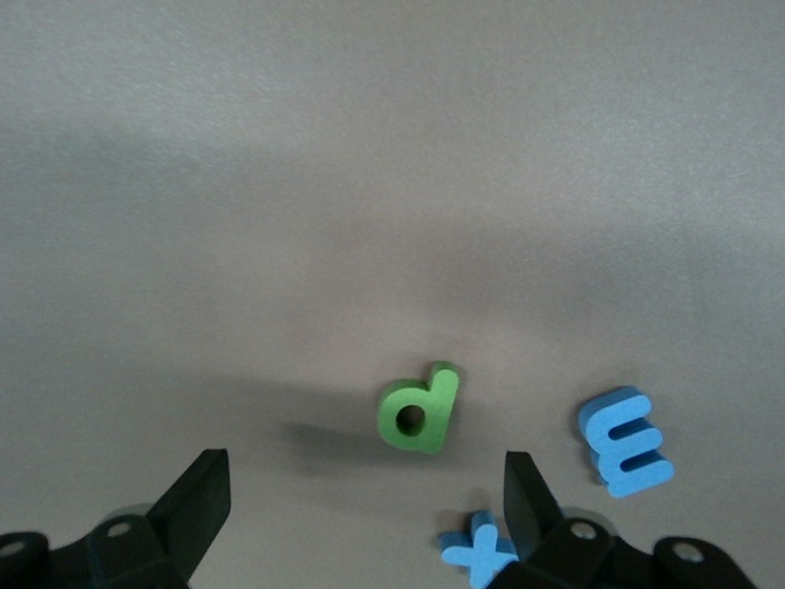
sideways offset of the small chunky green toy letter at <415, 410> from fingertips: right: 1.7 centimeters
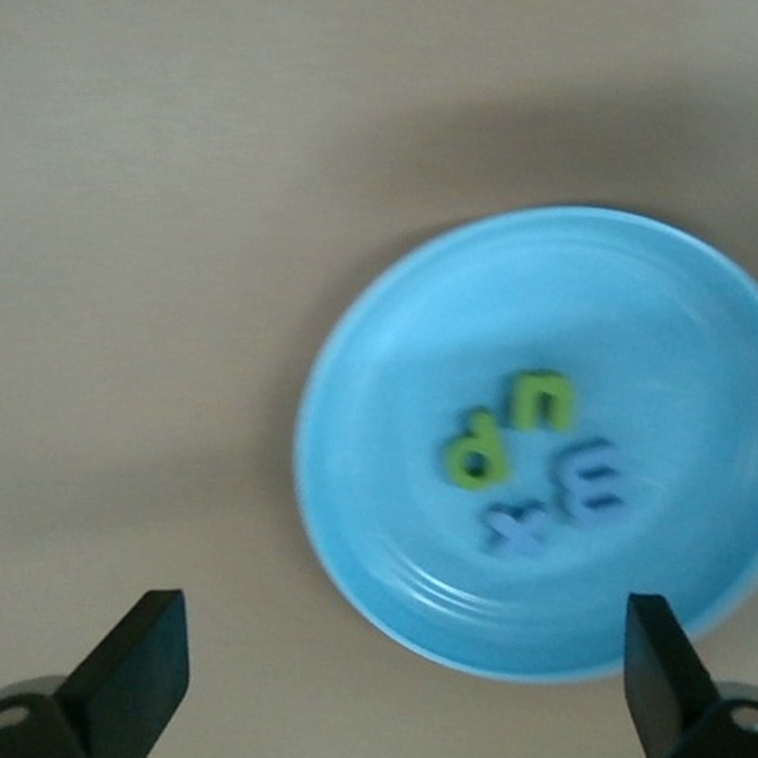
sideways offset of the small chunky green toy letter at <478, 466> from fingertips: right: 2.1 centimeters
